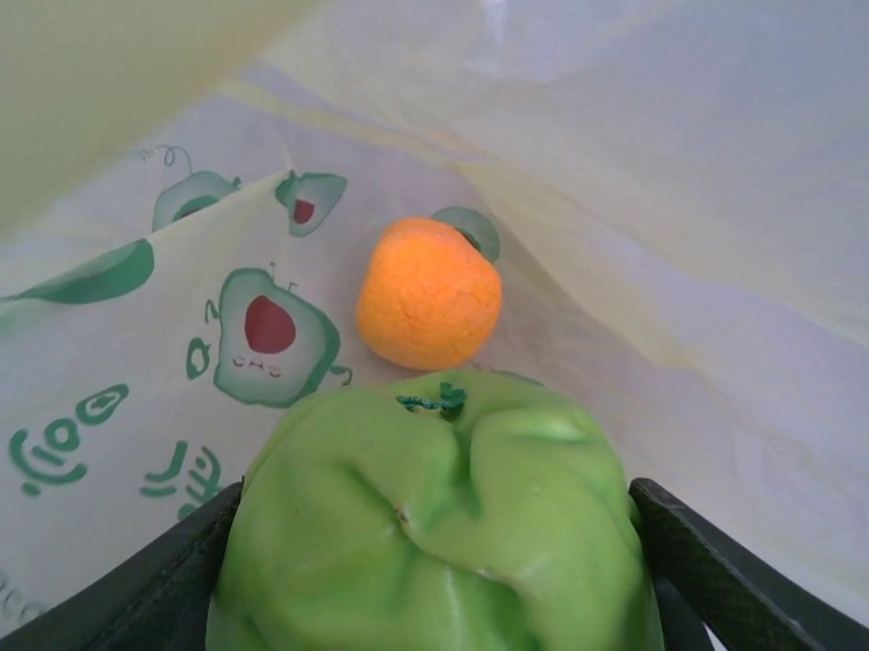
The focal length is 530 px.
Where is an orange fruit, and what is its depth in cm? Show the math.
Pixel: (429, 297)
Endpoints: (366, 276), (498, 319)
Size in pixels = √((498 - 366)² + (319 - 276)²) = 139 px
True size ≈ 5.6 cm
Distance = focal length · true size / size in pixels = 530 · 5.6 / 139 = 21.4 cm
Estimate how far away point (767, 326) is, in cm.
29.4
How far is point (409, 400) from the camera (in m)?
0.090
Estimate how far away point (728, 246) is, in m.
0.327
